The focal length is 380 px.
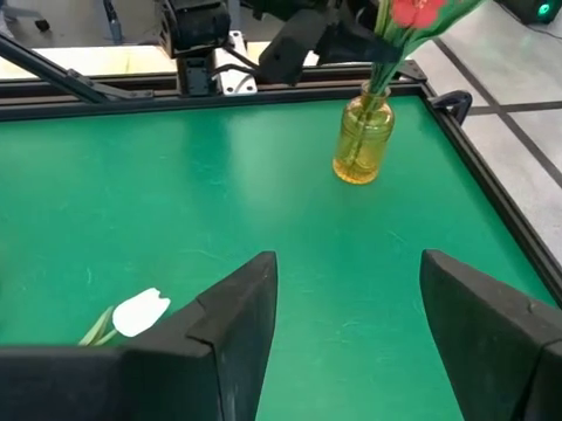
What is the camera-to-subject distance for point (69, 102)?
56.4 centimetres

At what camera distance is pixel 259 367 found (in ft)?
0.284

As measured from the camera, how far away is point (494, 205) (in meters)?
0.496

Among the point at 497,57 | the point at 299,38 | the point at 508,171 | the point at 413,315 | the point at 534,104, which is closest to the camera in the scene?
the point at 299,38

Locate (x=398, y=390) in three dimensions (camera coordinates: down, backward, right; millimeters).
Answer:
(170, -352, 112)

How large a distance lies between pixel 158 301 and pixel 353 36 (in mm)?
302

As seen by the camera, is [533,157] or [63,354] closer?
[63,354]

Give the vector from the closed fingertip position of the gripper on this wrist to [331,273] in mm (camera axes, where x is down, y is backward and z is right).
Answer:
(53, -319, 40)

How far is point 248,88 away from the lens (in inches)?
23.90

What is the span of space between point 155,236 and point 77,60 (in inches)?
15.74

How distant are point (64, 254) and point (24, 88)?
1.012 ft

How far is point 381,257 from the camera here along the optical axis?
442 mm

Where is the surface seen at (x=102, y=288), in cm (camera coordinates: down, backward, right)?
(8.0, -40.4, -18.2)

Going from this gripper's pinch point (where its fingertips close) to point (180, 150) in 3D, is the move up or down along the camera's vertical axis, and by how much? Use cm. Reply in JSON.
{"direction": "up", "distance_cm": 10.1}

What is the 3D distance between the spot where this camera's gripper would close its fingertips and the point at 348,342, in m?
0.298

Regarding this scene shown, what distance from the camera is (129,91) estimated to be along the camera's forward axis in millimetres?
577

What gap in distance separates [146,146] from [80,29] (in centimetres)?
198.2

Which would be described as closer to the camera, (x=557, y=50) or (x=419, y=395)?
(x=419, y=395)

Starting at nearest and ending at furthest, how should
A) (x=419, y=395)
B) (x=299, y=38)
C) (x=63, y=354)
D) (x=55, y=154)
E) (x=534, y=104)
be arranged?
(x=63, y=354)
(x=299, y=38)
(x=419, y=395)
(x=55, y=154)
(x=534, y=104)

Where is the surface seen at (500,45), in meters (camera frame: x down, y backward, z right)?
(-1.167, -2.554, 1.548)

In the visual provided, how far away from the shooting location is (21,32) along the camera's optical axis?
6.688ft

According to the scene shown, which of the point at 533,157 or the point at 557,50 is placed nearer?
the point at 533,157

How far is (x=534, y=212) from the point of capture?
1.591 meters

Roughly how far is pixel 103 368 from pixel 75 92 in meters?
0.603

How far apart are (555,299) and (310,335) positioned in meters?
0.288

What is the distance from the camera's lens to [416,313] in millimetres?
399

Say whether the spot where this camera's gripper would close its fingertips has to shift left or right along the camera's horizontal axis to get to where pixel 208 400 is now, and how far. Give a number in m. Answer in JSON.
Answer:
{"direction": "left", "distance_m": 0.029}
